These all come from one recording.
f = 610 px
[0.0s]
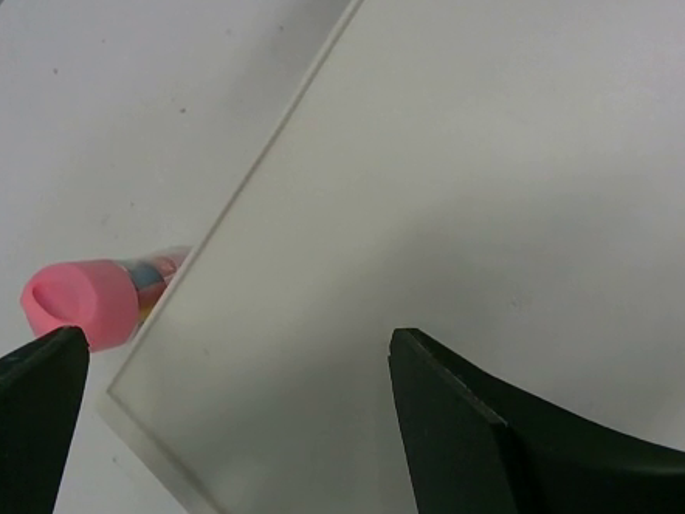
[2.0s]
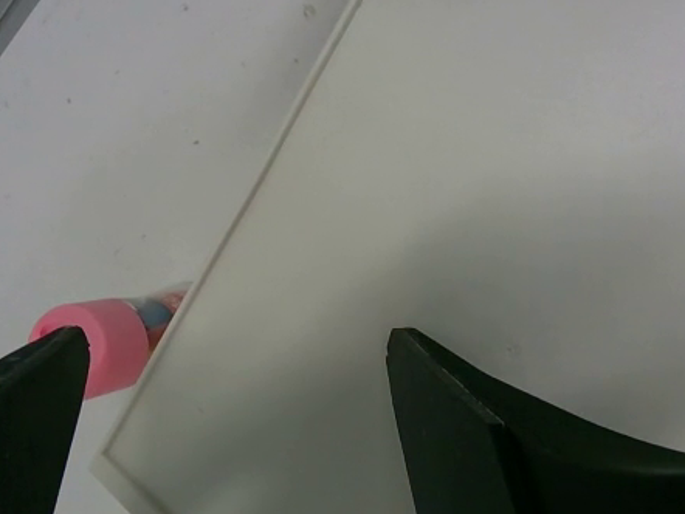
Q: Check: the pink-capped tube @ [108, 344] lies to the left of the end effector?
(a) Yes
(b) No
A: a
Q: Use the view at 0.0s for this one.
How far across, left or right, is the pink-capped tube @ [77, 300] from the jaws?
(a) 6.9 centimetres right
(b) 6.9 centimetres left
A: b
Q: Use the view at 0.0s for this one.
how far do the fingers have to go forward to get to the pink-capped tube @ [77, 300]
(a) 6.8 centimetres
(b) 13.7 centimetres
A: a
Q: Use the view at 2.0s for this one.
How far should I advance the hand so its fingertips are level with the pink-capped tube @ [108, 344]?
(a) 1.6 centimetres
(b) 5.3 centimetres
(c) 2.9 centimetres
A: b
